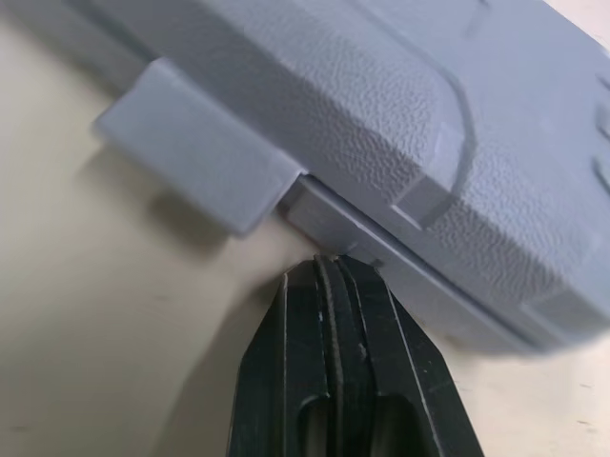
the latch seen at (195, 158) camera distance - 7.0cm.
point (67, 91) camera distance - 9.3cm.
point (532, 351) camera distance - 8.5cm.
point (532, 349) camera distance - 8.5cm.
